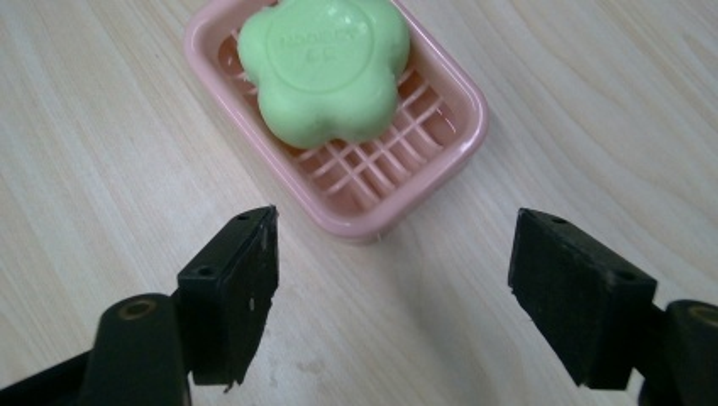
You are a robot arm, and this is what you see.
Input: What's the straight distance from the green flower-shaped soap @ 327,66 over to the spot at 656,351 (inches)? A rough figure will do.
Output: About 5 inches, straight-line.
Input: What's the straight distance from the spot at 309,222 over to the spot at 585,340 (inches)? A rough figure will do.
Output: About 5 inches, straight-line.
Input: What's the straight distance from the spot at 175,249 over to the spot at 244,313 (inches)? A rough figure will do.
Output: About 5 inches, straight-line.
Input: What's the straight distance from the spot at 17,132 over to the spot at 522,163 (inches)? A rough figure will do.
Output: About 10 inches, straight-line.
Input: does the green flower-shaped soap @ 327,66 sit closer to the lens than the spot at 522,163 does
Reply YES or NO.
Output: YES
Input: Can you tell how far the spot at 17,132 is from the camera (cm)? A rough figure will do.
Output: The depth is 19 centimetres.
